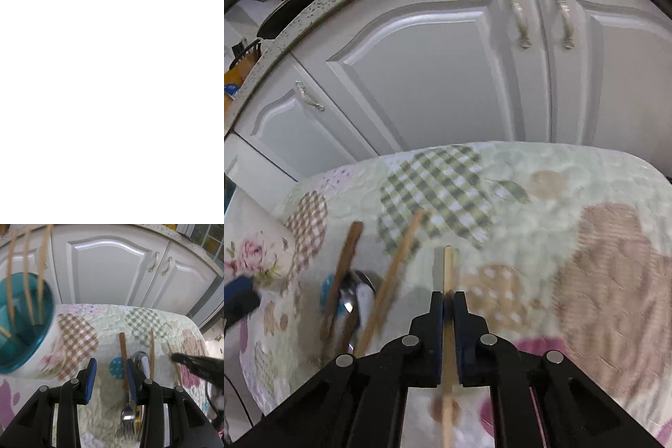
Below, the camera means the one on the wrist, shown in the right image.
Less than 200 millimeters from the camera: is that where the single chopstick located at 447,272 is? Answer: yes
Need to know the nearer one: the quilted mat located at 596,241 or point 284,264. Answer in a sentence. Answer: From the camera's viewpoint, the closer of the quilted mat located at 596,241 and point 284,264 is the quilted mat located at 596,241.
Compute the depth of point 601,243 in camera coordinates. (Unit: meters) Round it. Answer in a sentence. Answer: The estimated depth of point 601,243 from the camera is 0.11 meters.
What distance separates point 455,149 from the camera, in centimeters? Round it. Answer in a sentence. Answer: From the viewpoint of this photo, point 455,149 is 19 centimeters away.
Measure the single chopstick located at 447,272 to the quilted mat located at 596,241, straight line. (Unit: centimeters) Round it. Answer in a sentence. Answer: Taking depth into account, the single chopstick located at 447,272 and the quilted mat located at 596,241 are 10 centimeters apart.
